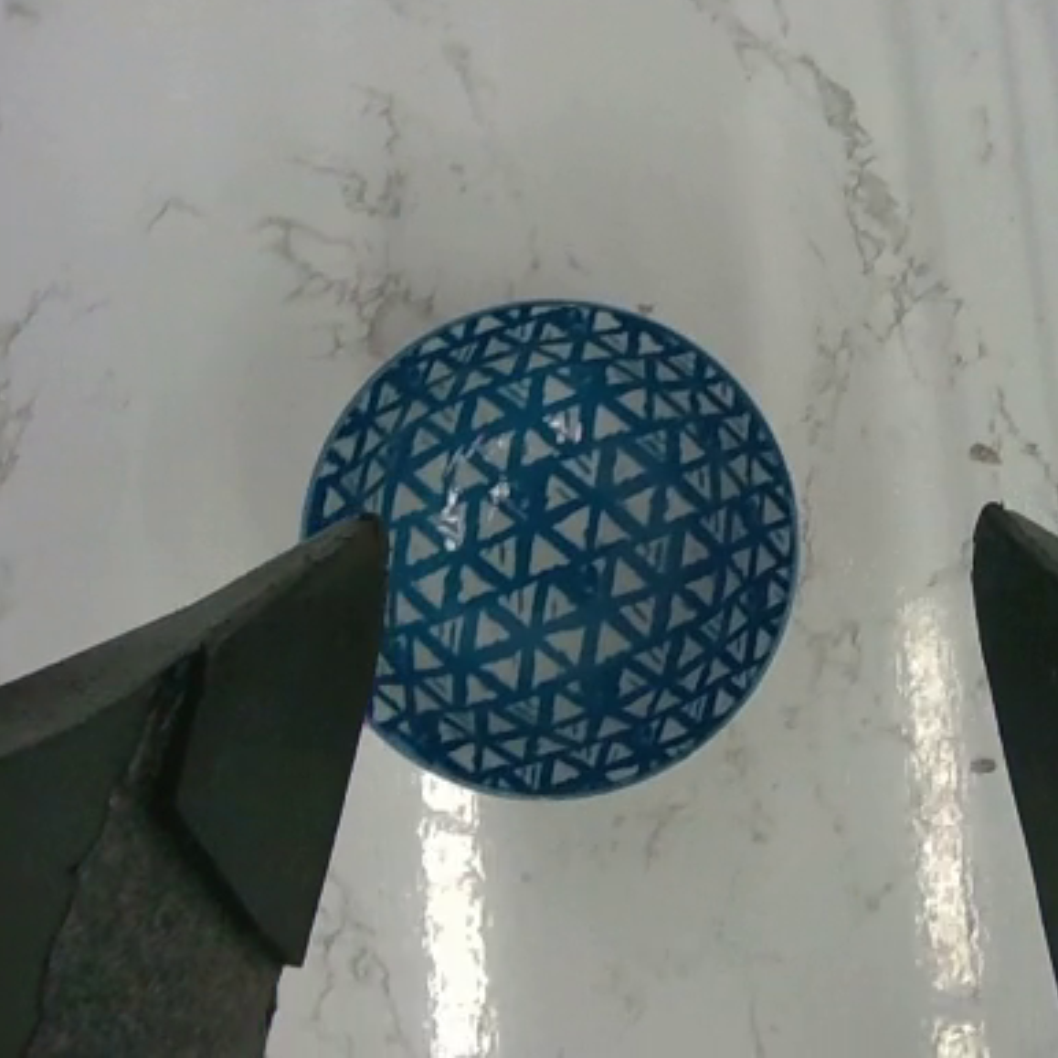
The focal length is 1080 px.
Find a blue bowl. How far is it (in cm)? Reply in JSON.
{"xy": [579, 489], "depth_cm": 30.3}
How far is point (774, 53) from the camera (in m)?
0.34
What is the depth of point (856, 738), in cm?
31.7
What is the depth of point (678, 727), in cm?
25.8
